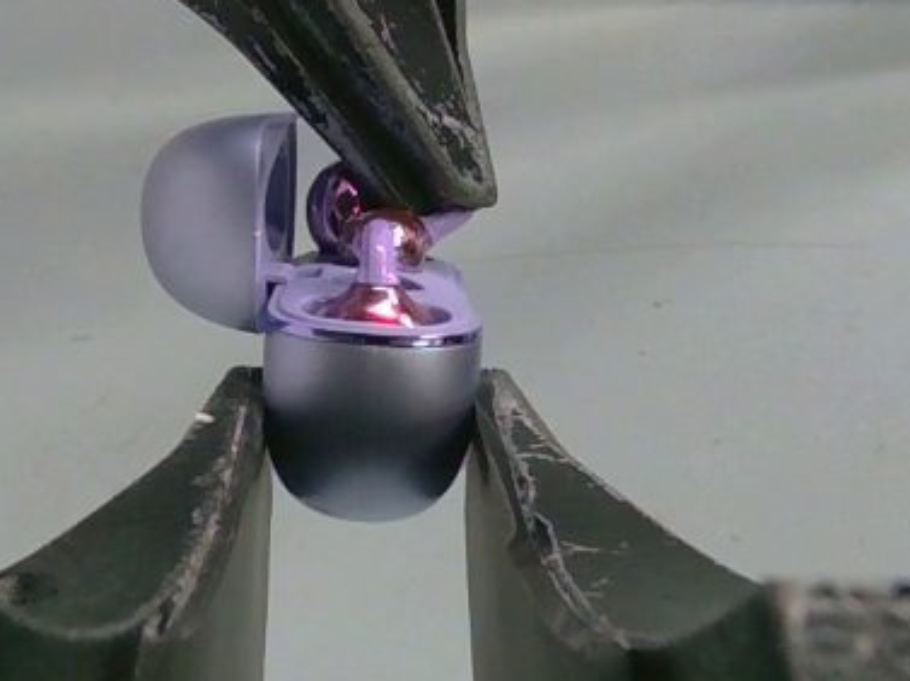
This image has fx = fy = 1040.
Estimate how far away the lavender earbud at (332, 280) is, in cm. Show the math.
Real span ≈ 5.1 cm
Edges: (233, 118), (453, 477)
Span in the image = √((453 - 233)² + (477 - 118)²) = 421 px
Depth = focal length × real span / span in the image = 1040 × 5.1 / 421 = 12.6 cm
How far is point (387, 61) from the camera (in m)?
0.147
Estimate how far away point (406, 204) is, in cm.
15.9
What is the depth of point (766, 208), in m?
0.481
